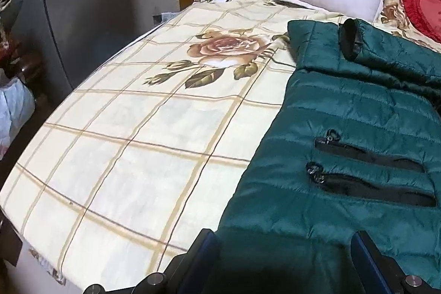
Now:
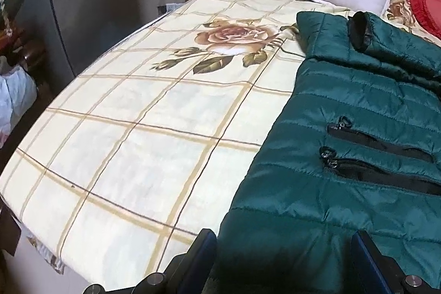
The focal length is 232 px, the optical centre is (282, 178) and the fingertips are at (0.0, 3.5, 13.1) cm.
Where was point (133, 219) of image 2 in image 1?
[129, 236]
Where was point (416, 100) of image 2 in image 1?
[408, 107]
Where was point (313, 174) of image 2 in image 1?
[299, 191]
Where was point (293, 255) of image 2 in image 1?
[279, 272]
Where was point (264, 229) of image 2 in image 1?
[250, 247]
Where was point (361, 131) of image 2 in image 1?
[350, 144]
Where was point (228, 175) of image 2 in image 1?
[218, 191]
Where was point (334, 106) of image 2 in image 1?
[322, 119]
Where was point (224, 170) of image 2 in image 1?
[214, 187]
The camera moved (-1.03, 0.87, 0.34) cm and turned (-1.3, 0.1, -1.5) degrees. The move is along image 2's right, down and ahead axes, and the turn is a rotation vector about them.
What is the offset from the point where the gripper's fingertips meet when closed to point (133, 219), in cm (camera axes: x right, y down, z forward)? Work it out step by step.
Same point in image 1: (129, 236)
Lens distortion: too large to triangulate
Depth by eye ≈ 16.3 cm
Right of the camera ≈ -12.5 cm
Down from the camera ≈ 3.5 cm
From the fingertips = (right, down, depth) - fingertips = (-12.5, 3.5, 16.3) - (0.0, 3.5, 13.1) = (-12.5, 0.0, 3.2) cm
Would the fingertips close on that exact spot? no
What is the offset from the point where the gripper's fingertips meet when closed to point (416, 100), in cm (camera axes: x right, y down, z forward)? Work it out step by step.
Same point in image 1: (408, 107)
Lens distortion: too large to triangulate
Depth by eye ≈ 25.1 cm
Right of the camera ≈ 17.3 cm
Down from the camera ≈ -10.1 cm
From the fingertips = (right, down, depth) - fingertips = (17.3, -10.1, 25.1) - (0.0, 3.5, 13.1) = (17.3, -13.6, 12.0) cm
Would the fingertips close on that exact spot? no
